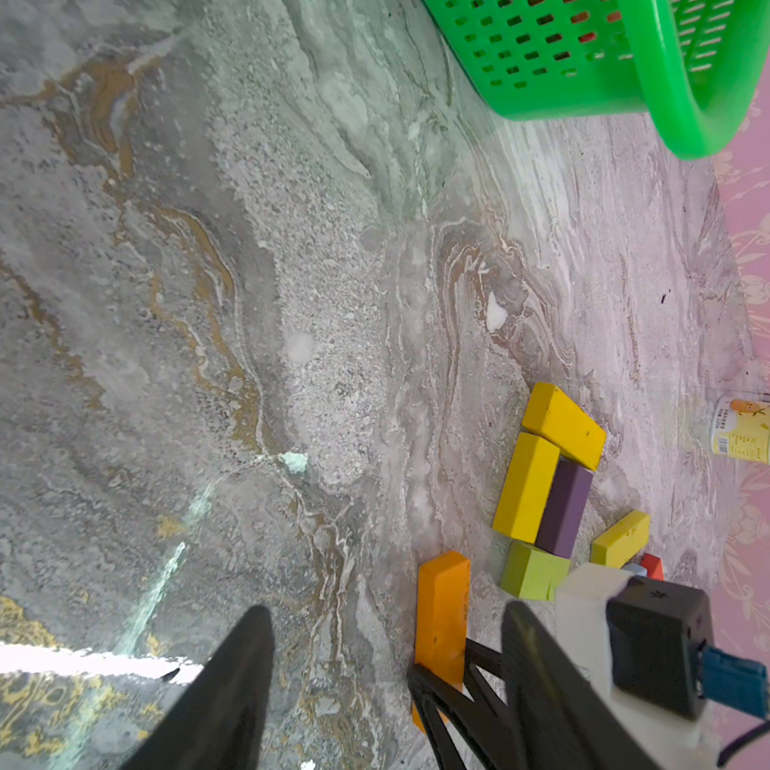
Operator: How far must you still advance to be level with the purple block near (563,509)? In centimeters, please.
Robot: Close to 17.0 centimeters.
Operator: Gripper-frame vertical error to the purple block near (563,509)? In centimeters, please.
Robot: The up/down offset of the purple block near (563,509) from the tool axis, in gripper coordinates, is 12.6 centimeters down.
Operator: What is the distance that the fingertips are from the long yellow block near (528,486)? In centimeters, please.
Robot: Around 19.2 centimeters to the long yellow block near (528,486).
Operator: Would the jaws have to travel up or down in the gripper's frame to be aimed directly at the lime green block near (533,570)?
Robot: In the tool frame, the vertical direction toward the lime green block near (533,570) is down.
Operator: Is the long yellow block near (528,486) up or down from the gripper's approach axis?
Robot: For pointing at the long yellow block near (528,486), the required vertical shift in gripper coordinates is down.
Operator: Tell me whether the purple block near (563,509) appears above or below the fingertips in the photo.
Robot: In the photo, the purple block near (563,509) is above the fingertips.
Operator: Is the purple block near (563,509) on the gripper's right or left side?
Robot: Right for the purple block near (563,509).
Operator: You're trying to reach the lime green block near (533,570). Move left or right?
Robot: Easy: right.
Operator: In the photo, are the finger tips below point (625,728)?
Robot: No.
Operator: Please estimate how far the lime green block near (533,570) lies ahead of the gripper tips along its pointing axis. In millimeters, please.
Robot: About 137 millimeters, forward only.
